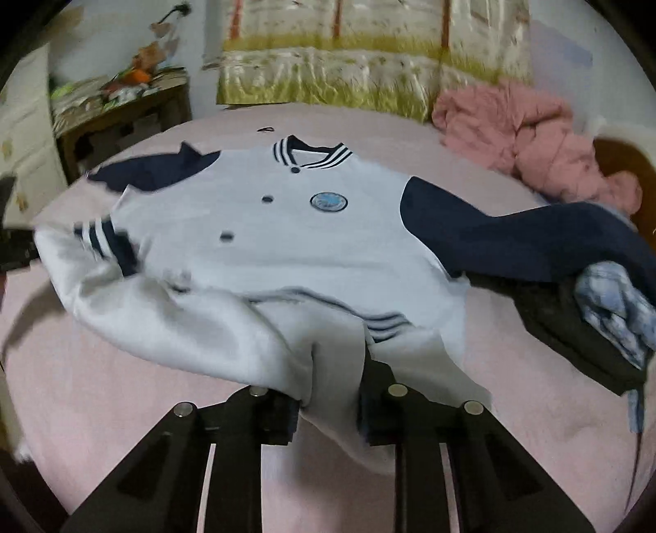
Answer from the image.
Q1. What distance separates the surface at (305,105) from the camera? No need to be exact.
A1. 101 cm

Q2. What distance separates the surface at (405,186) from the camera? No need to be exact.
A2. 44 cm

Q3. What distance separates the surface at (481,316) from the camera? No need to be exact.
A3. 25 cm

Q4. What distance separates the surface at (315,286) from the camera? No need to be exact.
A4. 26 cm

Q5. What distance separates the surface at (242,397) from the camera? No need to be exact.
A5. 7 cm

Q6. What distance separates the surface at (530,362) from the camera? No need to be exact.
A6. 20 cm

